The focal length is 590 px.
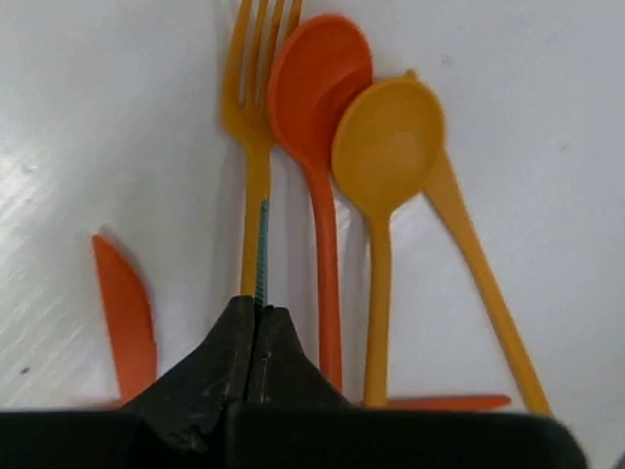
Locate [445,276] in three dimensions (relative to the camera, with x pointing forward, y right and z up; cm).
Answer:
(22.4, 5.0, -1.6)

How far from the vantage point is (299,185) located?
19.7 cm

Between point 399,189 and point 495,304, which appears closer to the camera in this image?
point 399,189

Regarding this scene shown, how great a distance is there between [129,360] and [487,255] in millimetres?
138

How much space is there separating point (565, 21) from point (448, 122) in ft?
0.206

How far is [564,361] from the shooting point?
252 millimetres

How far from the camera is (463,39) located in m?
0.213

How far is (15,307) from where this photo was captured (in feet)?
0.555

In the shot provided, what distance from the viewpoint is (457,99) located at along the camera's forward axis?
0.215 meters

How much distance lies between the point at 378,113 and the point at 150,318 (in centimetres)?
9.8

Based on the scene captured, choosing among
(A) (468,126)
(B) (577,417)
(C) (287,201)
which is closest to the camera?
(C) (287,201)

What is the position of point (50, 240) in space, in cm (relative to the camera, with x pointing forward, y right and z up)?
(17.0, -7.8, -0.2)

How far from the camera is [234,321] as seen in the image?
0.124 m

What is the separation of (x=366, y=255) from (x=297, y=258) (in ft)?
0.085

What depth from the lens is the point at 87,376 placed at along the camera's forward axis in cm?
18.0

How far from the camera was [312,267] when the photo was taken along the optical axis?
20.3 cm

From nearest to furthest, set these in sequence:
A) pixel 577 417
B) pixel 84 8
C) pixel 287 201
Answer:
pixel 84 8
pixel 287 201
pixel 577 417

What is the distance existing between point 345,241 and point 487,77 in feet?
0.264

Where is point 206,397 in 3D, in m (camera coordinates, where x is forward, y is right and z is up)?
(0.084, -0.015, -0.024)

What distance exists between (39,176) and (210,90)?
57 mm

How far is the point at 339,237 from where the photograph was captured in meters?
0.205

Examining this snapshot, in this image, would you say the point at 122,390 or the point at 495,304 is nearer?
the point at 122,390

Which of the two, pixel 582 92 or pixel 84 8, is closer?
pixel 84 8
